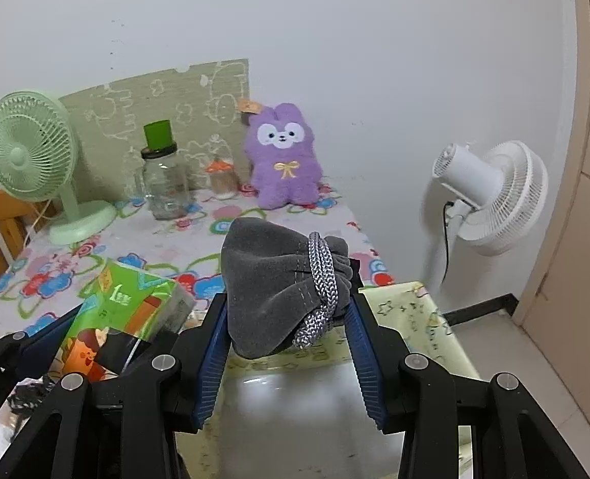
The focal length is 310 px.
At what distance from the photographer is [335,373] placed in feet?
0.901

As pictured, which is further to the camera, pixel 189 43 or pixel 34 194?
pixel 189 43

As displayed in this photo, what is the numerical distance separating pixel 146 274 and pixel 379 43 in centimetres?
69.3

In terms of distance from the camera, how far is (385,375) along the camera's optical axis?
75mm

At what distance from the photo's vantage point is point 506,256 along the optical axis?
1.011 metres

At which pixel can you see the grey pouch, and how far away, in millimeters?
(277, 282), 115 millimeters

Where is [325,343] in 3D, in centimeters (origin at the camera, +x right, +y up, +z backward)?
(2.6, -8.9, -25.9)

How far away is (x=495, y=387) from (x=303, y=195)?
0.537 meters

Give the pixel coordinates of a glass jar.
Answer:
(162,184)

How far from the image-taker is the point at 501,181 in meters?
0.584

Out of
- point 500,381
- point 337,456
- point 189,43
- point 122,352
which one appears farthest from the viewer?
point 189,43

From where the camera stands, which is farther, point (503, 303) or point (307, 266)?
point (503, 303)

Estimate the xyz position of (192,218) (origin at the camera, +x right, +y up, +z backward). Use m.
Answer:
(-0.195, 0.038, -0.578)

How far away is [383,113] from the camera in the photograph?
2.213 feet

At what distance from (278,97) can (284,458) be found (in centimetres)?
63.6

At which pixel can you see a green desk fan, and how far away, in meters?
[32, 159], 0.382 meters

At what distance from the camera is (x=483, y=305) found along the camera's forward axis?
115.4 cm

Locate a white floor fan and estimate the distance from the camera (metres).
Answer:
(491, 189), 0.593 metres

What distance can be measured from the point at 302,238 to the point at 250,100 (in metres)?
0.584

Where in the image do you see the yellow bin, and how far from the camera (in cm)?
[419, 322], 23.7 cm

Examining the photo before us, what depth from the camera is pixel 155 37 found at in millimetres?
509

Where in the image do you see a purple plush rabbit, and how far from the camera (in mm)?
(284, 161), 569 mm

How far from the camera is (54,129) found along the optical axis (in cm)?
38.6
